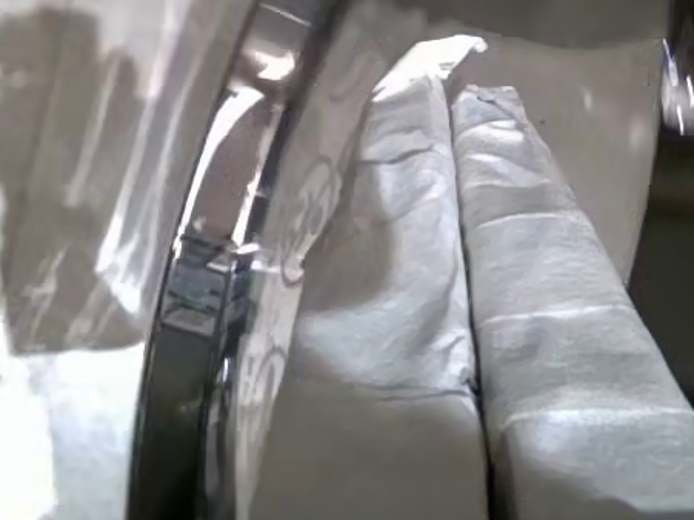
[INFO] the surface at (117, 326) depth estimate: 0.939 m
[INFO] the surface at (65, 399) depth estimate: 0.925 m
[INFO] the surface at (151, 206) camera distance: 0.944 m
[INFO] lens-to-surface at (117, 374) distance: 0.939 m
